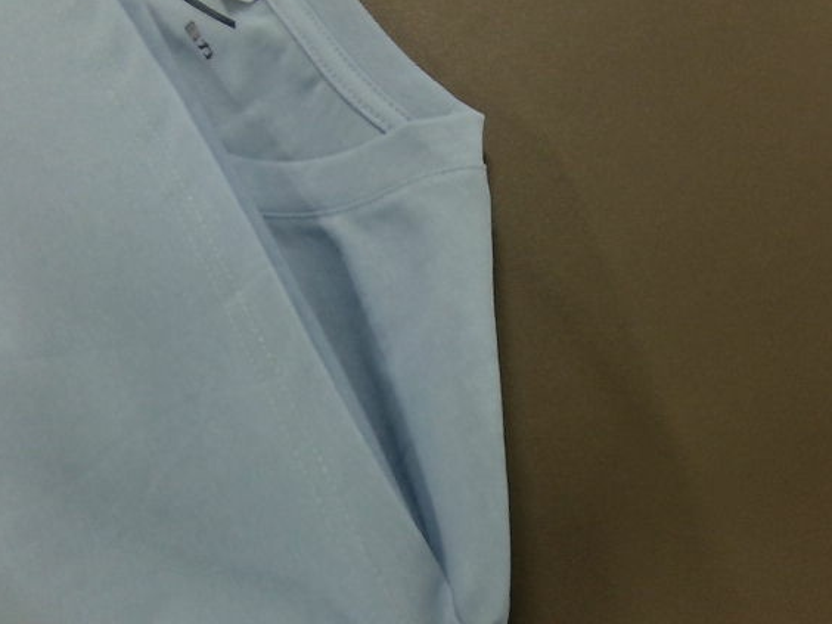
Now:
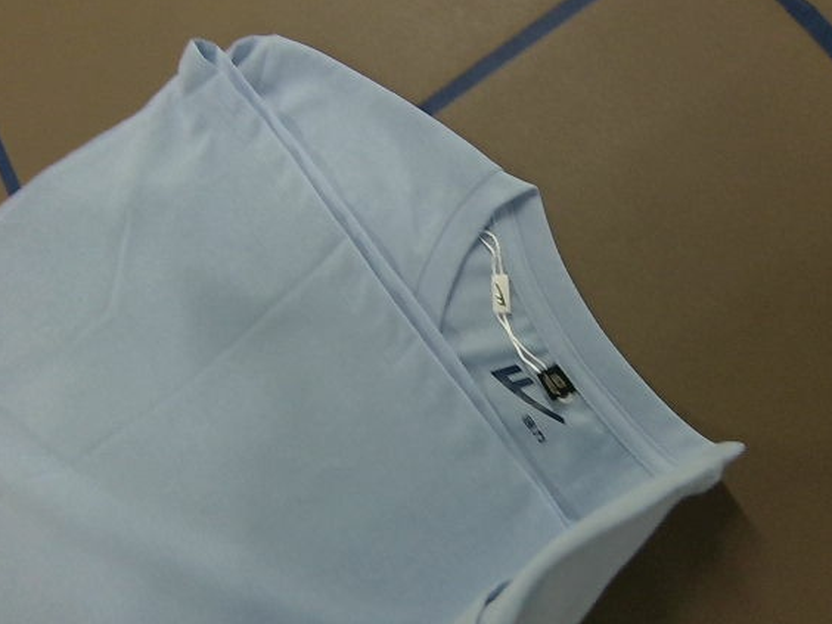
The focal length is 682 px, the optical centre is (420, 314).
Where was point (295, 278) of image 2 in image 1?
out of view
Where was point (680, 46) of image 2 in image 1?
out of view
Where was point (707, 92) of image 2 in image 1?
out of view
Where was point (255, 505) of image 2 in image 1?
out of view
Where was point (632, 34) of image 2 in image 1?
out of view
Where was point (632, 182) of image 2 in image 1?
out of view
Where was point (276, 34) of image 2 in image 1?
out of view
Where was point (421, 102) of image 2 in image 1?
out of view
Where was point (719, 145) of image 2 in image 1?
out of view
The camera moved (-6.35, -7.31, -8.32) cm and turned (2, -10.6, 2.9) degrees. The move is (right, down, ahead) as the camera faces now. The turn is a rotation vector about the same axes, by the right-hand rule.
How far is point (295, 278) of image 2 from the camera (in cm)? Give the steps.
Same point in image 1: out of view, so can't triangulate
Depth by eye: about 34.7 cm
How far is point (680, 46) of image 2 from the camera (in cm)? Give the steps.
Same point in image 1: out of view, so can't triangulate
Depth by eye: about 31.9 cm
